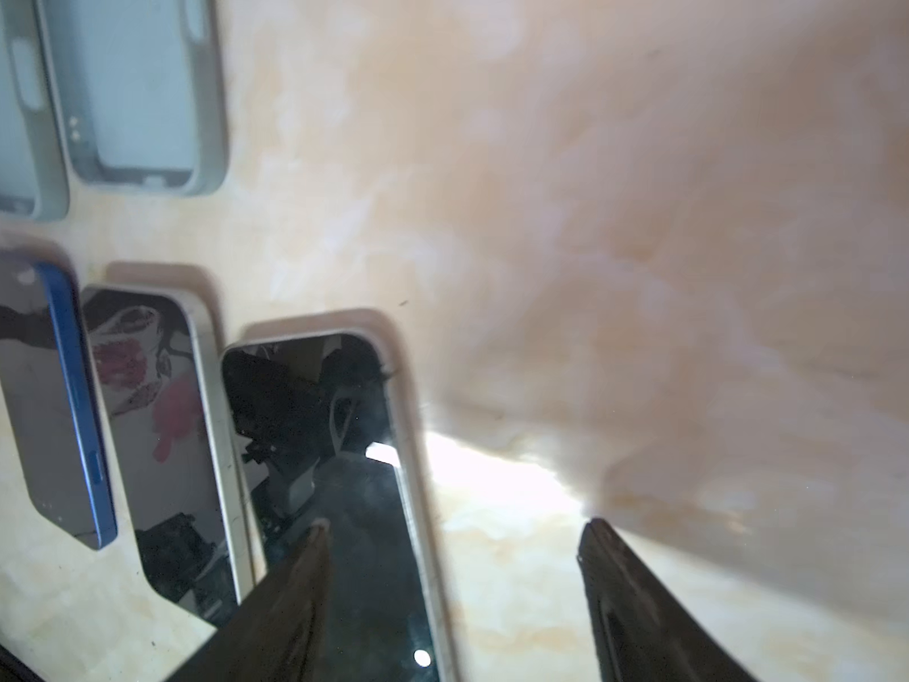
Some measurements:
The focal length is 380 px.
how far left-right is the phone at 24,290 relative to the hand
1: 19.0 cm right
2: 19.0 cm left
2
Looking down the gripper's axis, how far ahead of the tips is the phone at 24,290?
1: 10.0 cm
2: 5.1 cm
1
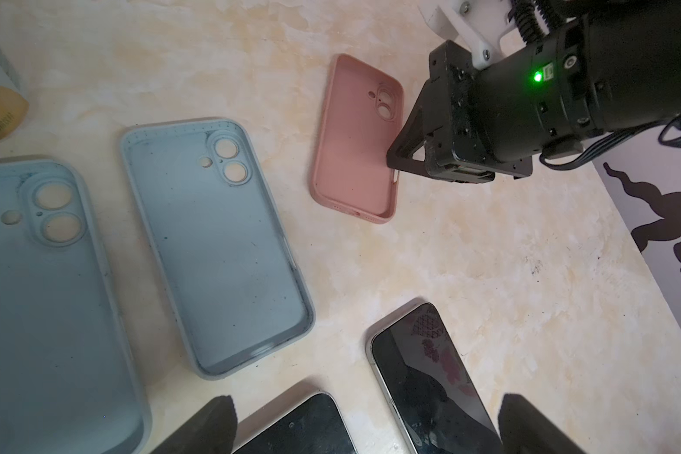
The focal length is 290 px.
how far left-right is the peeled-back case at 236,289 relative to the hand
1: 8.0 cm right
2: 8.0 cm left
2
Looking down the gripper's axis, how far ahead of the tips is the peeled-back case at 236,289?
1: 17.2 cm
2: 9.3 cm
2
